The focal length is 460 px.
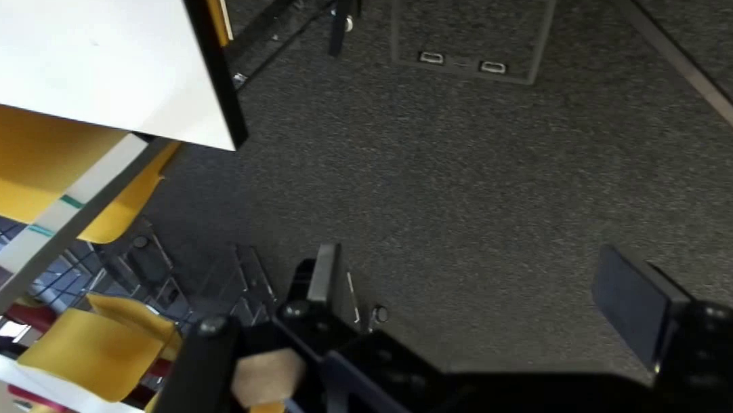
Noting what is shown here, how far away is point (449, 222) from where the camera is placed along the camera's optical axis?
155.9cm

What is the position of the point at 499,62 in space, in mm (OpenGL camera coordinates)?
(317, 343, -1092)

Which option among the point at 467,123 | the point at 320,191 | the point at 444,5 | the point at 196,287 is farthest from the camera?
the point at 196,287

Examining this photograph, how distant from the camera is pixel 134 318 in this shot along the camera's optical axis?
1978mm

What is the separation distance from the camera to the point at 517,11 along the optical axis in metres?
0.996

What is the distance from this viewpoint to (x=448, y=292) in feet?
6.118

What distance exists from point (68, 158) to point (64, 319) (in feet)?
4.823

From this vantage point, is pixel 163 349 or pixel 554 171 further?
pixel 163 349

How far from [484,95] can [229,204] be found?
3.909 ft

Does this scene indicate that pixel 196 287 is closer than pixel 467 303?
No

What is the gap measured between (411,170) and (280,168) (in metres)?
0.492

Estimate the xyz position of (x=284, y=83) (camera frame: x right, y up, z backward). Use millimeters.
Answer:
(-241, 363, -1364)

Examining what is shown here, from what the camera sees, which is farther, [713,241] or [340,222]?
[340,222]

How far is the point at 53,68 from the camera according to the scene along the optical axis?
0.426 metres

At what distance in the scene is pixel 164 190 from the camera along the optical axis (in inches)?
79.93

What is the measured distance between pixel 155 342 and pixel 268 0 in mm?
1442

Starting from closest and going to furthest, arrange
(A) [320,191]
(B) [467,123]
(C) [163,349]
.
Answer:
(B) [467,123] < (A) [320,191] < (C) [163,349]

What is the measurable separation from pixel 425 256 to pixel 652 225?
749 millimetres

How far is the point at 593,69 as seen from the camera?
103.0 centimetres

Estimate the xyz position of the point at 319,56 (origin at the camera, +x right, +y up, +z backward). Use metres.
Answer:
(-0.127, 0.406, -1.255)

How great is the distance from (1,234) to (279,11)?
3039 mm

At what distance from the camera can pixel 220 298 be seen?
2.689 meters

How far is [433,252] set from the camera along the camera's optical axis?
1.711 meters
